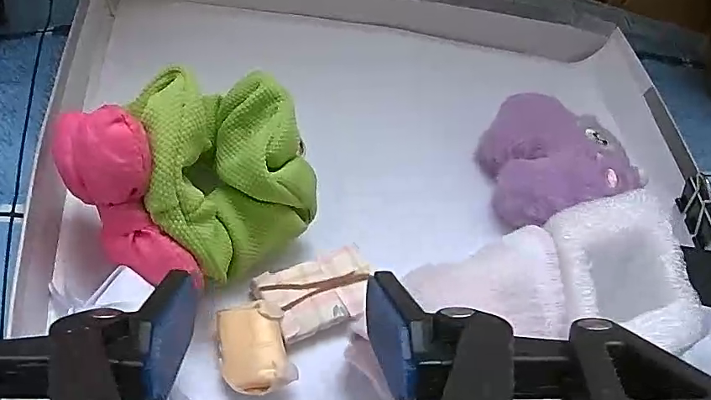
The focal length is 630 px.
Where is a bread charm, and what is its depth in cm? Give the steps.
Pixel: (256, 348)
Opposite edges: (218, 360), (283, 338)
Apparent span = sqrt((283 - 218)^2 + (360 - 338)^2) = 69 px
Actual span: about 2.2 cm
Distance from the camera = focal length * actual span / apparent span = 630 * 2.2 / 69 = 20.1 cm
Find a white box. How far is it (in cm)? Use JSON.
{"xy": [353, 4], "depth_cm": 32.7}
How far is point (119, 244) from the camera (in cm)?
18.7
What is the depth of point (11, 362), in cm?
8.6
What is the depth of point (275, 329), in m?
0.20
